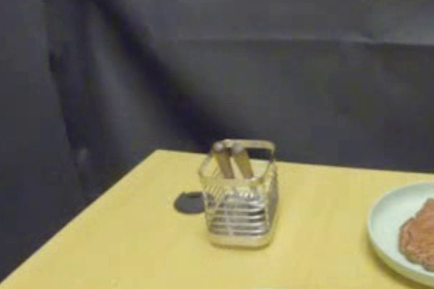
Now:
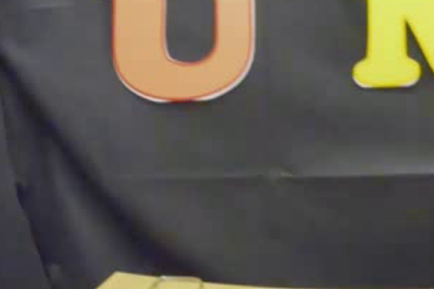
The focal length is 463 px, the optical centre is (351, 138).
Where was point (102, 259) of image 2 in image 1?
[140, 139]
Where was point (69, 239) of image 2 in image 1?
[103, 117]
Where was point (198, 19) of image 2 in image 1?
out of view
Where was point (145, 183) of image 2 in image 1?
[200, 50]
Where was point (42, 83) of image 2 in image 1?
out of view
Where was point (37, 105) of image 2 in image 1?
out of view
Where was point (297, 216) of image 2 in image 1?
[373, 92]
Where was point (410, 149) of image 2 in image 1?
out of view
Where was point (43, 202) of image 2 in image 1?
[77, 77]
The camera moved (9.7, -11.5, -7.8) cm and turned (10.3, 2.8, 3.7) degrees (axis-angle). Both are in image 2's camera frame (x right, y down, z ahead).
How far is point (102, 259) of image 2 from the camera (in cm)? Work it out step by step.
In image 1: (140, 139)
Lens distortion: too large to triangulate
Depth by eye ≈ 84.1 cm
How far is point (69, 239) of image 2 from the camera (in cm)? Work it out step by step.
In image 1: (103, 117)
Lens distortion: too large to triangulate
Depth by eye ≈ 82.4 cm
